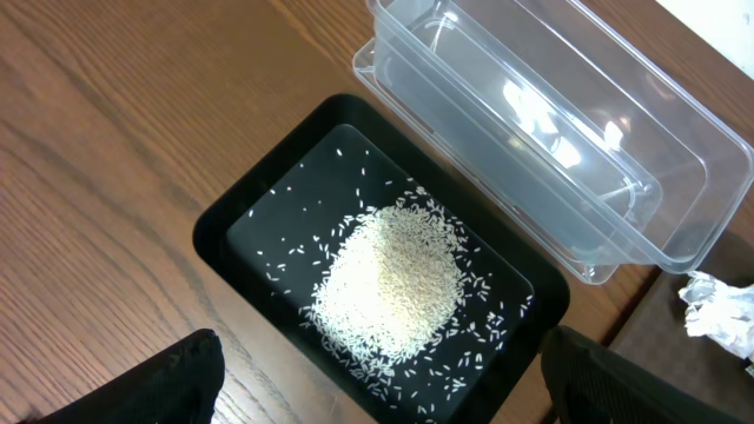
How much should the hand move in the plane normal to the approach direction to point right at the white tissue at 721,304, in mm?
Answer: 312 mm right, 155 mm down
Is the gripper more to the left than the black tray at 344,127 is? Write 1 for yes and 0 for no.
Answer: 0
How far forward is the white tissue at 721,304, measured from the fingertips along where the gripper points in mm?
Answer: 204 mm
